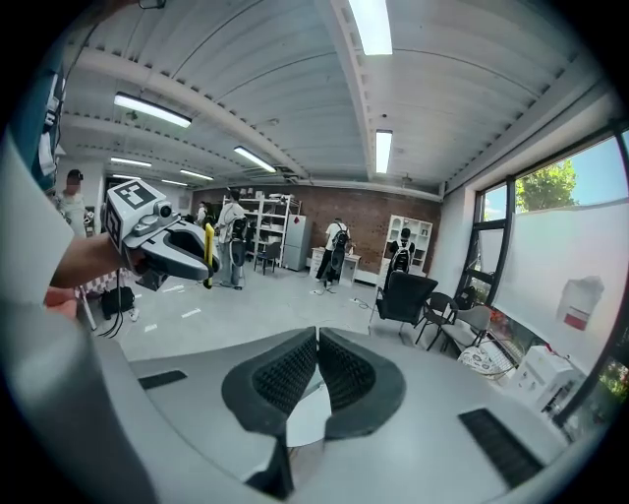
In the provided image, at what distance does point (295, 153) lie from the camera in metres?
3.18

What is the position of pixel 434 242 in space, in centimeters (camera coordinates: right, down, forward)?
(321.9, -29.4, 342.7)

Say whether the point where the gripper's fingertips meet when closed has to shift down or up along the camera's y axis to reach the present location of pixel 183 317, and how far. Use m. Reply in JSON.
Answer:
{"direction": "down", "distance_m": 0.774}

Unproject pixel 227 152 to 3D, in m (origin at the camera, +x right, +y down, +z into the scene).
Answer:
(-2.395, -2.736, 3.225)

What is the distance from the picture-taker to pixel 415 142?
1.89 m

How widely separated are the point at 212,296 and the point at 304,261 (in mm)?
2769

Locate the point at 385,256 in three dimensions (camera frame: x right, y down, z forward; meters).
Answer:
(1.890, 0.081, 3.848)

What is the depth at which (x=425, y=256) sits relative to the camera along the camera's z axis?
3.33 m

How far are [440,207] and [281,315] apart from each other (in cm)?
463.3

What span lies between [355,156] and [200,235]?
358.0 centimetres

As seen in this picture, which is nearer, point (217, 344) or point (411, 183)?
point (217, 344)

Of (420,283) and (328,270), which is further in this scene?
(328,270)

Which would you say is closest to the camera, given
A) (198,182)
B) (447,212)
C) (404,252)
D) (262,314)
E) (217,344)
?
(217,344)

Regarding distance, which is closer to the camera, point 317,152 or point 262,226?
point 317,152

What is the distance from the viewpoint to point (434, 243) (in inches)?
135.03

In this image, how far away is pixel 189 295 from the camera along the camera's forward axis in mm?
1953

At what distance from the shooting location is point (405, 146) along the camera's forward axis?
2.10 m

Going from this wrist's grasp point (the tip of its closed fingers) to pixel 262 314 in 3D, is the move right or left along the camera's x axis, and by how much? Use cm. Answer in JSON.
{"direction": "left", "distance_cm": 76.8}

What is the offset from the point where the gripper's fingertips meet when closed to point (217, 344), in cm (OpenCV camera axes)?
(-104.9, 91.8, 117.8)

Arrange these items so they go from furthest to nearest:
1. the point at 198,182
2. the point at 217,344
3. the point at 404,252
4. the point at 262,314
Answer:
the point at 198,182, the point at 404,252, the point at 262,314, the point at 217,344

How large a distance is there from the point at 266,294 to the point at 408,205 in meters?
4.11

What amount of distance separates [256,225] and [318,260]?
2367 mm

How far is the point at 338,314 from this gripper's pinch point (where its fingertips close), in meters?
2.48

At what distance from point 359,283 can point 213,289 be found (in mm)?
3501

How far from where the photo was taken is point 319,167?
12.696 ft

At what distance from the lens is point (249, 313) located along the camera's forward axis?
1964 millimetres

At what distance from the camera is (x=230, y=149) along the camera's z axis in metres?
3.07
